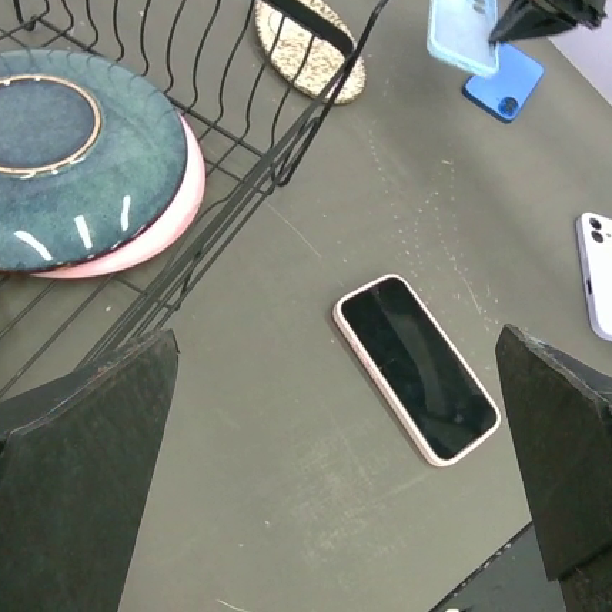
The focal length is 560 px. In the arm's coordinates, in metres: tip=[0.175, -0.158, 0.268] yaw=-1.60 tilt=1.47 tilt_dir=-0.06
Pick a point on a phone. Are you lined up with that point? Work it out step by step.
Phone: at (432, 391)
Where the gripper would land if lowered vertically: (215, 514)
Error right in the picture ≈ 0.154 m
Error up in the picture ≈ 0.098 m
Picture right, in the arm's axes = (cos(yaw), sin(yaw)) = (cos(-1.60), sin(-1.60)) = (-0.029, -1.000)
Picture up, in the arm's axes = (-sin(yaw), cos(yaw)) = (1.000, -0.029)
Move = error right · picture right + error up · picture up = 0.154 · (-0.029, -1.000) + 0.098 · (1.000, -0.029) = (0.094, -0.157) m
New position = tip + move = (0.175, -0.158) + (0.094, -0.157) = (0.269, -0.315) m
Length of the move = √(0.094² + (-0.157)²) = 0.183 m
Lined up (within 0.02 m)? 0.183 ≥ 0.02, so no
